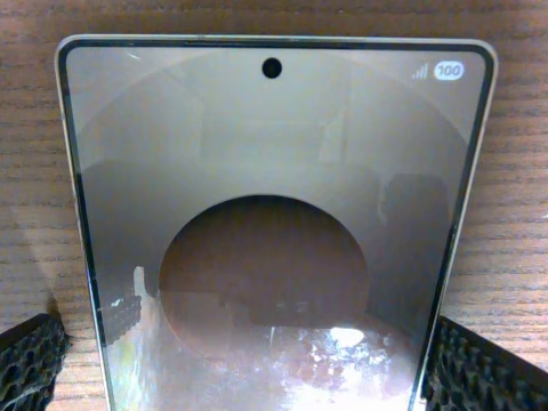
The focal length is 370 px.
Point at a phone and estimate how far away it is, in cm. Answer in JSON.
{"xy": [273, 152], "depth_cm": 7.3}
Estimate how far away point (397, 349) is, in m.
0.092
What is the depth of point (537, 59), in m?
0.072
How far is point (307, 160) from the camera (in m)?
0.073
